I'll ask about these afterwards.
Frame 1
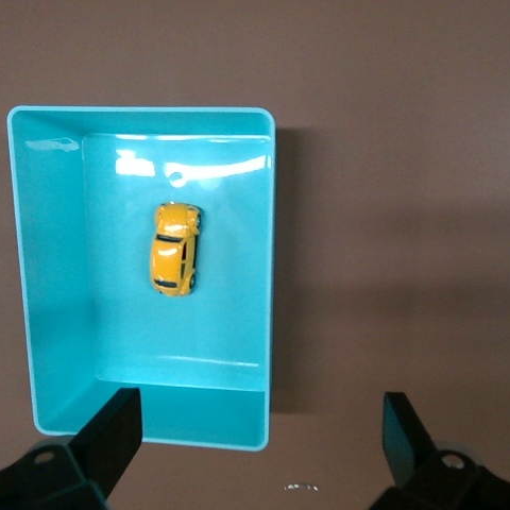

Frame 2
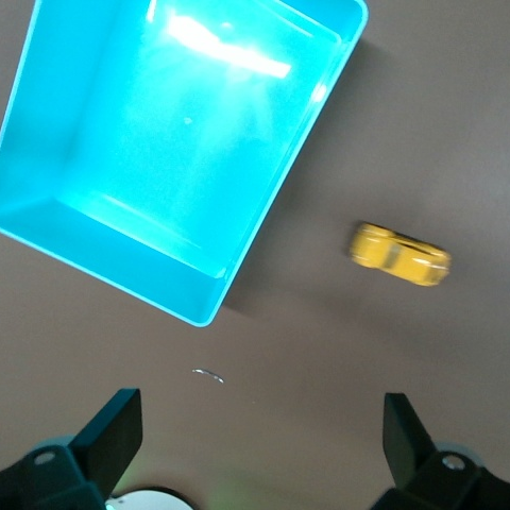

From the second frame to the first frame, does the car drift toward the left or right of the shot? left
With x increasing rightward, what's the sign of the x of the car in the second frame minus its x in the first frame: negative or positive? positive
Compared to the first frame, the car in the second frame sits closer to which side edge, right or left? right
